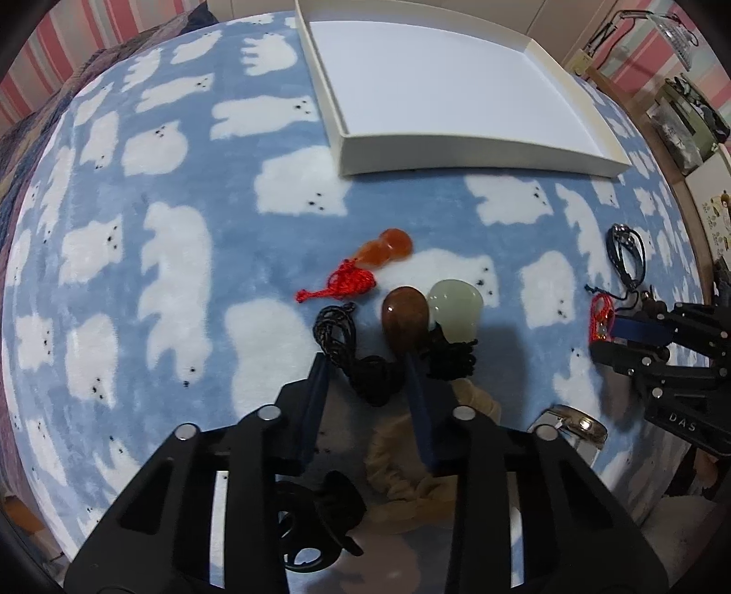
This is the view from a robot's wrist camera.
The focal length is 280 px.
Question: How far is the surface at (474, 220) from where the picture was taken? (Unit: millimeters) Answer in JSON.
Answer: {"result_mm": 161}

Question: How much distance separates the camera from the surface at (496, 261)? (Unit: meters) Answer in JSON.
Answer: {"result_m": 0.156}

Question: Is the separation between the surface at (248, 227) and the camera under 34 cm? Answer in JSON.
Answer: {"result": true}

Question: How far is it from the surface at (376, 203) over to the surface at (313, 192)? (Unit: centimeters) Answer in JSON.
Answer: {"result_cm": 3.6}

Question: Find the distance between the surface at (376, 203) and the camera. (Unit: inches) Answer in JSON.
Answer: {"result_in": 6.0}

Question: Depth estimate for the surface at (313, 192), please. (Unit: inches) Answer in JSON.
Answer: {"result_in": 5.9}

